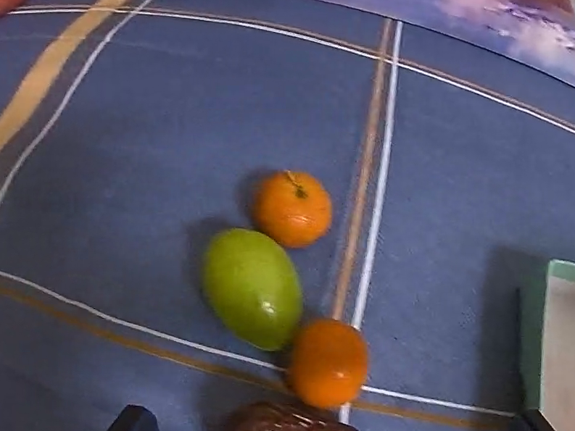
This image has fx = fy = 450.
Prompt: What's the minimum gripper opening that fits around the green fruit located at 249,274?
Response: About 4.5 cm across.

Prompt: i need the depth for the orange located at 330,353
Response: That's 16.5 cm.

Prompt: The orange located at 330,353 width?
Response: About 3.0 cm across.

